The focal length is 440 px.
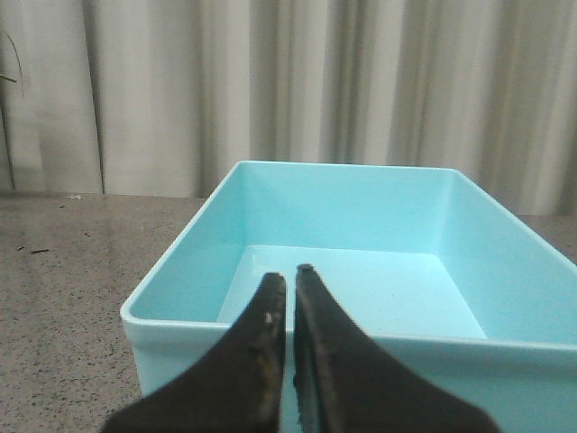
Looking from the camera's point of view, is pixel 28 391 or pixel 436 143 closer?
pixel 28 391

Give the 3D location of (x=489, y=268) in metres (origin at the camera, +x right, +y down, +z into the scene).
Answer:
(0.157, 0.055, 0.350)

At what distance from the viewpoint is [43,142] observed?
64.9 centimetres

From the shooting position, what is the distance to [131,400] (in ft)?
0.94

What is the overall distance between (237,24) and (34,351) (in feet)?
1.48

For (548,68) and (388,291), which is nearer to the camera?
(388,291)

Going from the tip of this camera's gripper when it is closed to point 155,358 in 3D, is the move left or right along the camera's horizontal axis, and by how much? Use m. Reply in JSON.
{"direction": "left", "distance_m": 0.059}

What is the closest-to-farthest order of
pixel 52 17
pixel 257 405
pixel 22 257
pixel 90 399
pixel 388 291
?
1. pixel 257 405
2. pixel 90 399
3. pixel 388 291
4. pixel 22 257
5. pixel 52 17

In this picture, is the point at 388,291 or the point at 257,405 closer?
the point at 257,405

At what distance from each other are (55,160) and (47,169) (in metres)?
0.02

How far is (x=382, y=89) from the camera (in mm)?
609

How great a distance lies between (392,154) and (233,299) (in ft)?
1.14

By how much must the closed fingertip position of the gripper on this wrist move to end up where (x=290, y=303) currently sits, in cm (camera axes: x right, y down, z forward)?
(0.1, -1.2, -2.6)

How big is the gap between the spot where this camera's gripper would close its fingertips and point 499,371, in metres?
0.12

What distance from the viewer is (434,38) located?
619mm

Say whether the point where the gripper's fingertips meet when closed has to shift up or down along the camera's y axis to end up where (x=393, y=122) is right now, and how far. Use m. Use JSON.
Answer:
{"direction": "up", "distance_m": 0.139}

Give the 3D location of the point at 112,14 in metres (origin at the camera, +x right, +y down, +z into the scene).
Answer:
(-0.236, -0.244, 0.598)

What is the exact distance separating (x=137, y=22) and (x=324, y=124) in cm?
28.4

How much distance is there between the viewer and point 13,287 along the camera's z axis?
0.41 meters

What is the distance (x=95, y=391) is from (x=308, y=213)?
10.47 inches

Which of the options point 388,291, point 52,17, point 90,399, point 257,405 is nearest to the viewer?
point 257,405

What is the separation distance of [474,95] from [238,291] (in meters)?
0.43

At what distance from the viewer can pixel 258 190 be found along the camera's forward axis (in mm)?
481

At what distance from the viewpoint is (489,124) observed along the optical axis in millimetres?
641

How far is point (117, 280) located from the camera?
17.04 inches

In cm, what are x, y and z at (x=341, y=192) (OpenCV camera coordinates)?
(5.6, -0.6, 47.5)

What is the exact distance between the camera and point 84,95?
0.63 m
